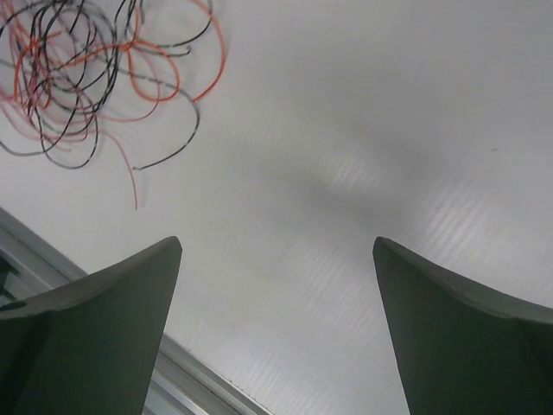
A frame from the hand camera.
quick check: the spot at <73, 317> or the spot at <165, 19> closer to cam? Answer in a sentence.
Answer: Checking the spot at <73, 317> against the spot at <165, 19>, the one with less depth is the spot at <73, 317>.
Tell me the distance from the viewpoint to the spot at <281, 271>. Answer in a sentence.
Answer: From the viewpoint of this photo, the spot at <281, 271> is 27.3 cm away.
Not the pixel distance, the real one: how far is the spot at <310, 192> from the spot at <115, 309>? Answer in a sentence.
Answer: Measured point to point, the spot at <310, 192> and the spot at <115, 309> are 18.9 cm apart.
Less than 10 cm between the lens and the spot at <311, 185>? Return a boolean.
Answer: False
Give the depth of the spot at <138, 137> relative to the camera. Answer in a sentence.
Answer: As far as I can tell, the spot at <138, 137> is 29.6 cm from the camera.
Please report the distance between the lens and the spot at <115, 309>. Answer in a sentence.
Answer: The spot at <115, 309> sits 9.2 cm from the camera.
Could you work out the distance between the spot at <165, 19> and the spot at <281, 271>? Answer in a sentence.
Answer: Measured point to point, the spot at <165, 19> and the spot at <281, 271> are 23.2 cm apart.
Tell me how far into the scene the spot at <310, 192> sits, measured from the camera. Answer in a sentence.
Answer: From the lens, the spot at <310, 192> is about 26.2 cm away.
